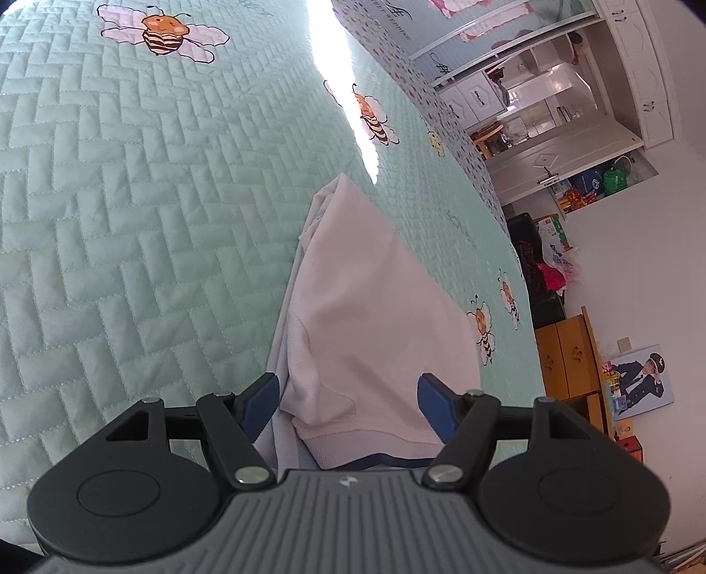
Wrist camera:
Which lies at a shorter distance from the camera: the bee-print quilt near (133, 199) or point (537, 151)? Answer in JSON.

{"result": "bee-print quilt near (133, 199)"}

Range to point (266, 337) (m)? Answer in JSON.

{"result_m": 0.164}

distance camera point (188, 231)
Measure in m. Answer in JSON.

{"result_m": 0.146}

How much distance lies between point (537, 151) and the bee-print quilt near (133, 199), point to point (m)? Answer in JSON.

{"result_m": 2.799}

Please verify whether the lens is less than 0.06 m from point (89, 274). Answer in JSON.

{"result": false}

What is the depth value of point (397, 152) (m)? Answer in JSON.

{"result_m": 0.448}

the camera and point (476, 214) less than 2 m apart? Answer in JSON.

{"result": true}

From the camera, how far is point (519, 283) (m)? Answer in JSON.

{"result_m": 0.882}

